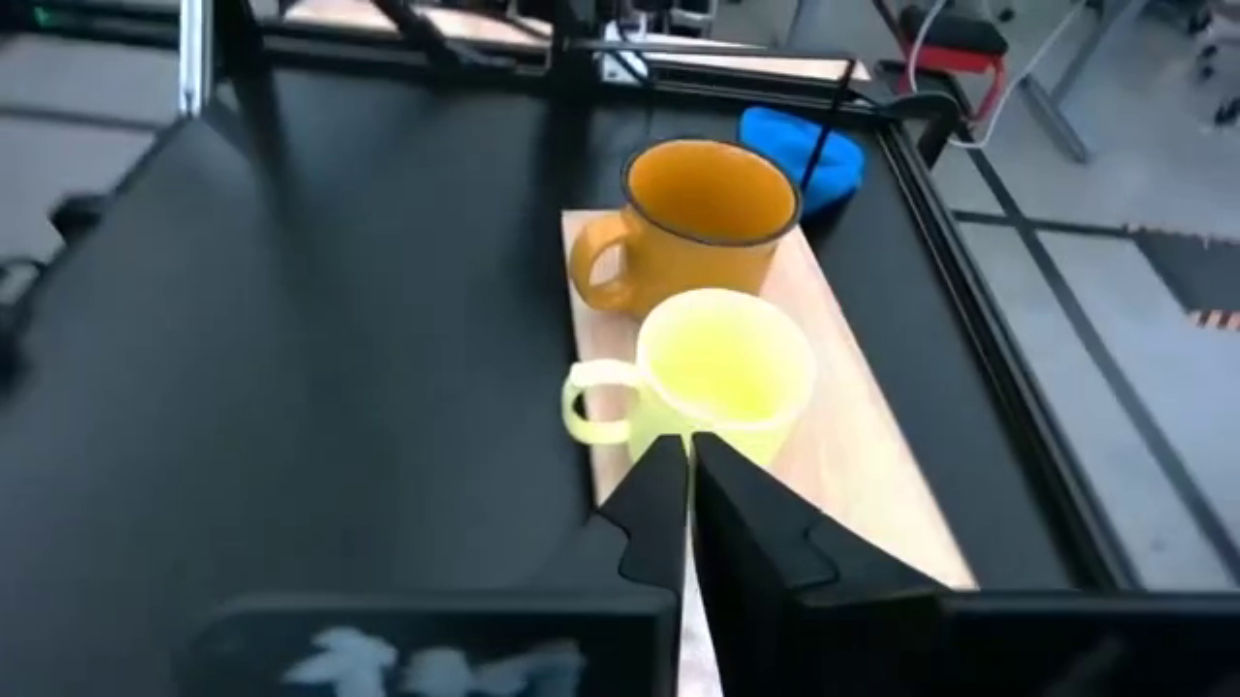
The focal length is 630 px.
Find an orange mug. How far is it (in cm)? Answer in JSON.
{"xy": [729, 204], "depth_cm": 41.1}
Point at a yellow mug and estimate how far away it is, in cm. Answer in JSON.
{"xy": [721, 376], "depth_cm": 33.6}
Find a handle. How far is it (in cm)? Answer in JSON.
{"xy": [605, 370], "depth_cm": 29.7}
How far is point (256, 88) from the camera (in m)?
0.632
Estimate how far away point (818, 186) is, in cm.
57.7
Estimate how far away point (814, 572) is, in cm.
6.0
